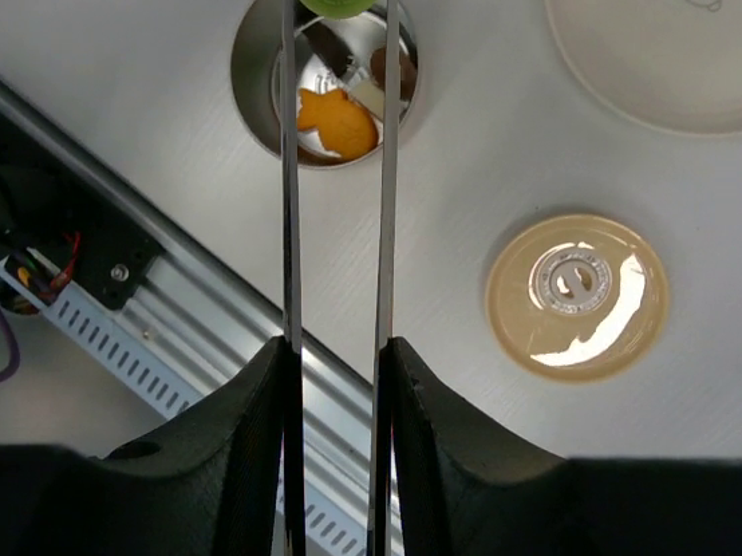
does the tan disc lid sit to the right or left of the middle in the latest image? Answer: right
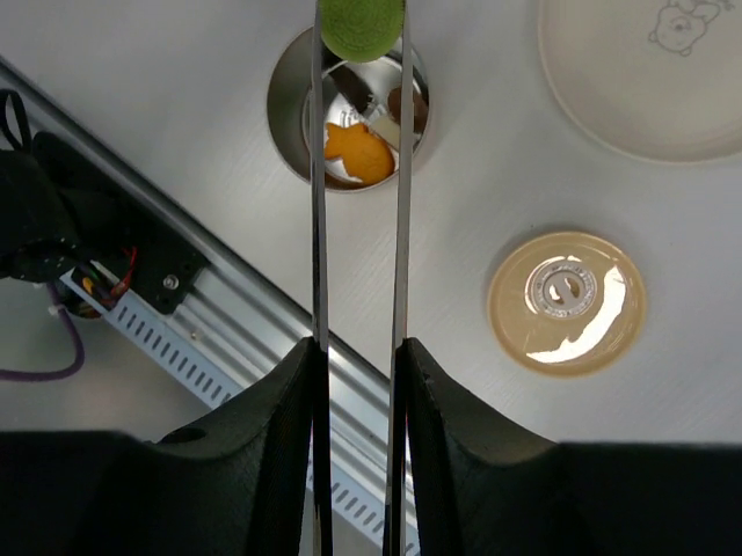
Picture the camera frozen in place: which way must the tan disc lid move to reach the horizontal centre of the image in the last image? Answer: left
